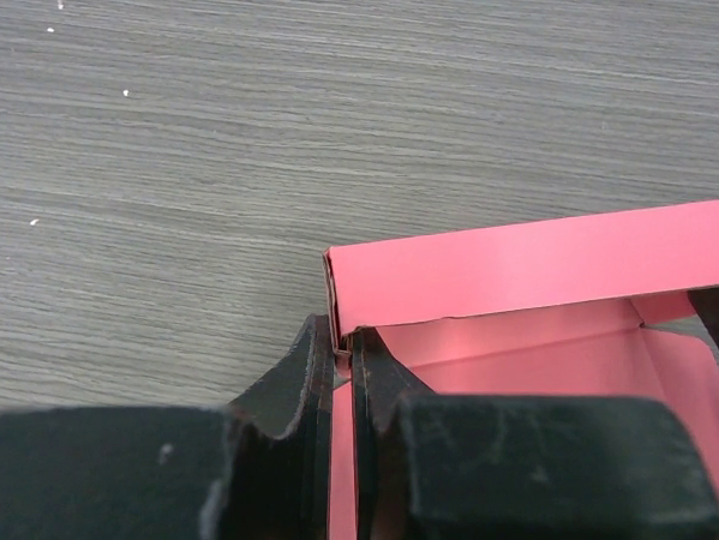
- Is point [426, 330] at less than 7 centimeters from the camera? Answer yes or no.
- No.
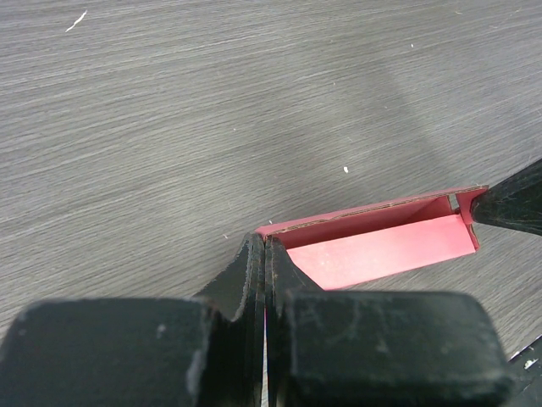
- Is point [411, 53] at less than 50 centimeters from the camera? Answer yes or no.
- Yes.
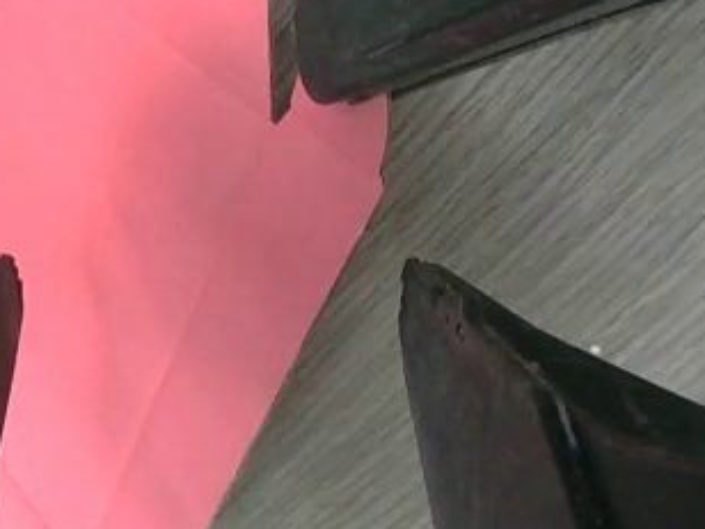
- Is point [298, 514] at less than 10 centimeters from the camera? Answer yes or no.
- No.
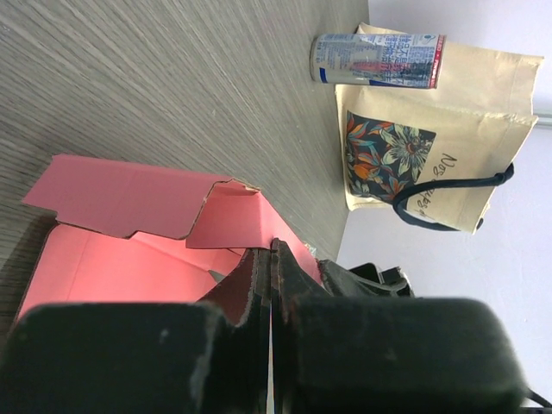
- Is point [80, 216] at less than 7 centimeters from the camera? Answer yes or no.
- No.
